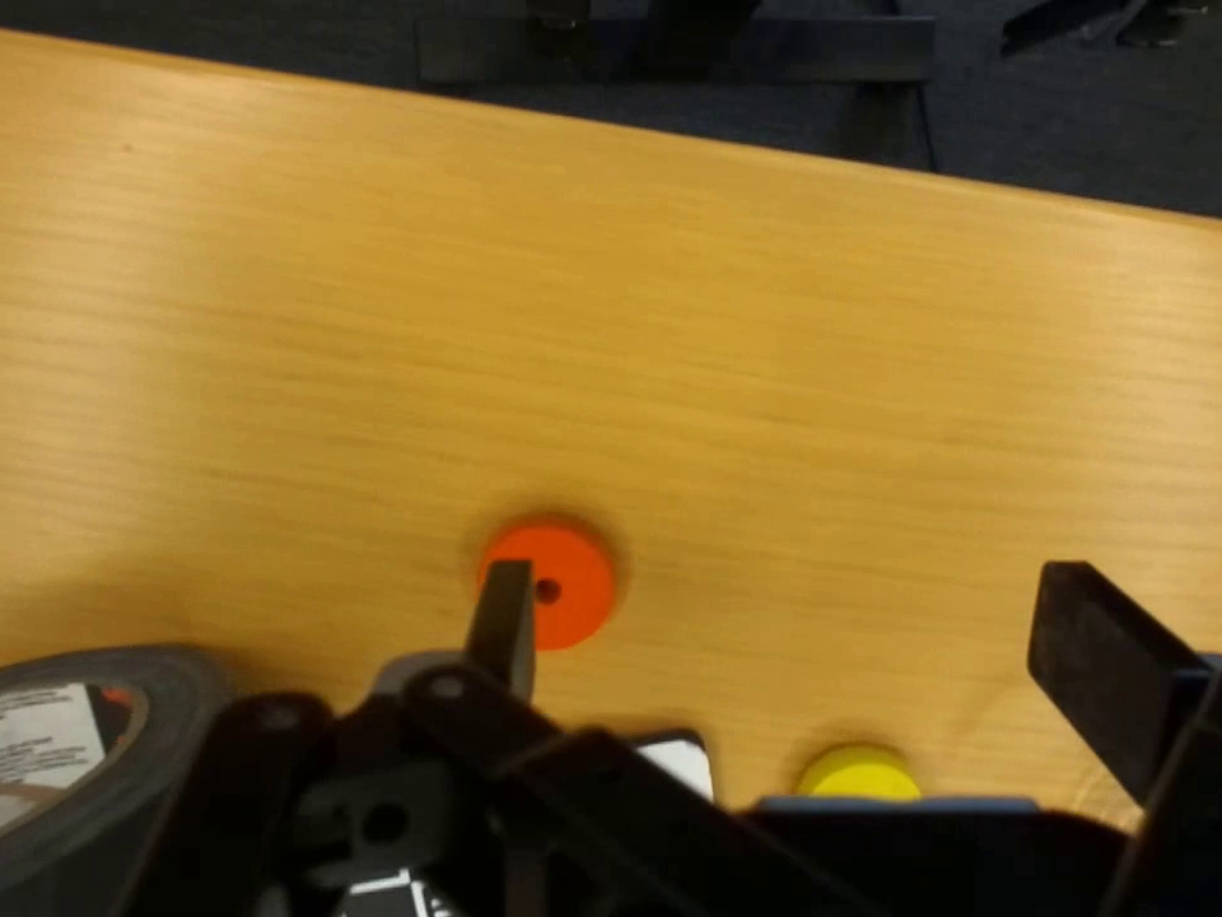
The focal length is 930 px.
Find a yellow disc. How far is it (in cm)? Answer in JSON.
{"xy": [858, 768], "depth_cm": 26.3}
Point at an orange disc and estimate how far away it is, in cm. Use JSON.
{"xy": [570, 562], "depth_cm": 24.7}
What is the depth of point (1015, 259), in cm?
23.7
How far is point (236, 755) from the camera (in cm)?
10.0
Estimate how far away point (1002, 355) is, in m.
0.244
